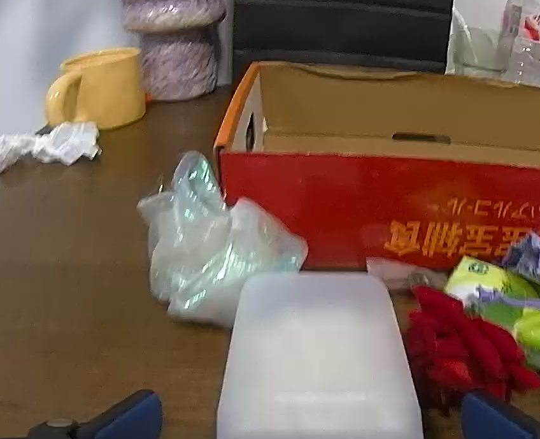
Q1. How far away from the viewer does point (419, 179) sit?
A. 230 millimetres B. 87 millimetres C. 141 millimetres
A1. A

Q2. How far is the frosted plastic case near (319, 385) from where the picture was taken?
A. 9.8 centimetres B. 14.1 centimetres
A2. B

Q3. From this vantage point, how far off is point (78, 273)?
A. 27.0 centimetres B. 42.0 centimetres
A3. A

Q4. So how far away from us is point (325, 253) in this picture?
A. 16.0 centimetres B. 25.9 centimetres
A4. B

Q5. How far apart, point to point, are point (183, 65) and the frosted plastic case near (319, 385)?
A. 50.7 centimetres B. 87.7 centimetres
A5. A

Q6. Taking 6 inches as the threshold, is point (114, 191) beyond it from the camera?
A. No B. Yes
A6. B

